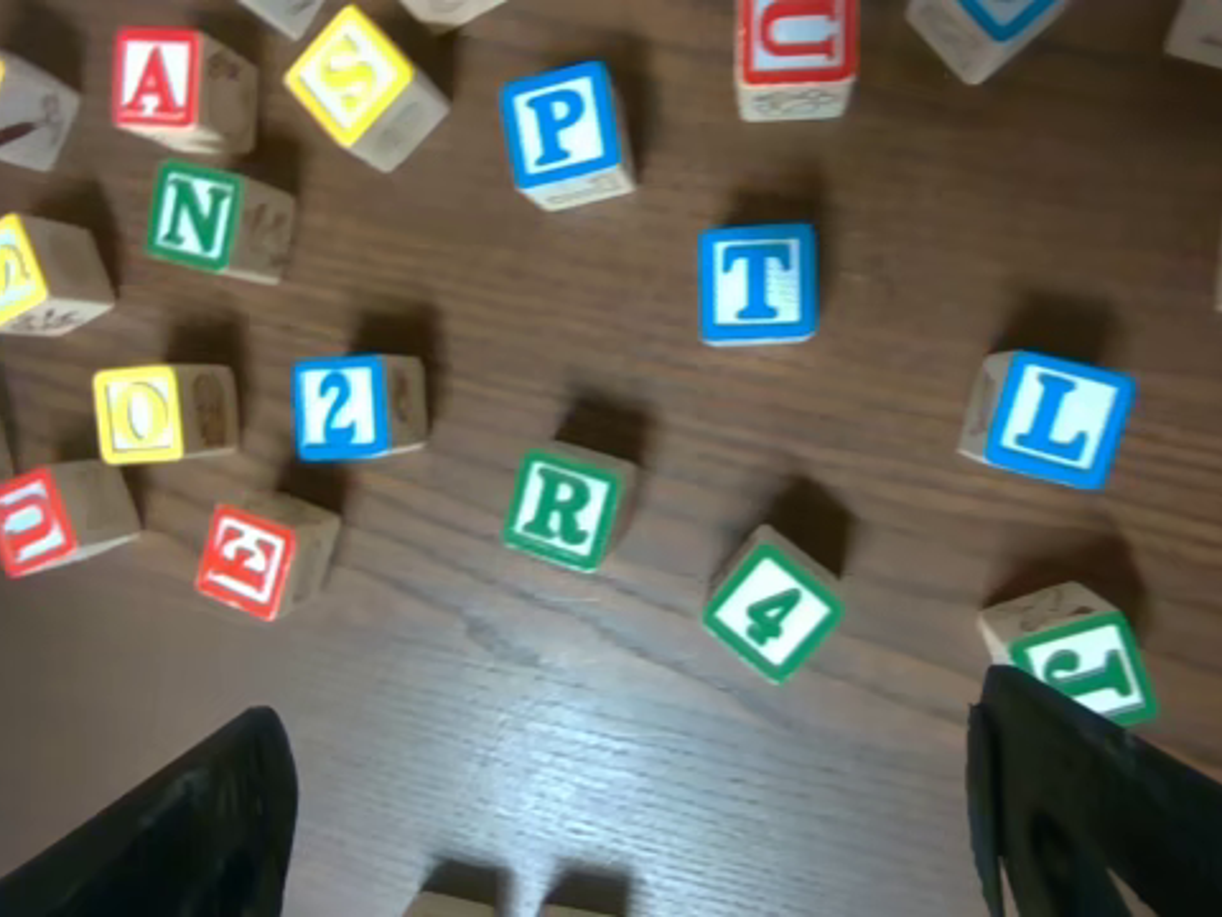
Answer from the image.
How wide do my fingers need to spread to hold the green-edged cube near (777, 594)? (Unit: centimetres) Roughly is fine. Digits only. -> 3
how far away is the green block near (194, 192) from the camera in this shot
(Unit: centimetres) Roughly is fine. Digits only. -> 25
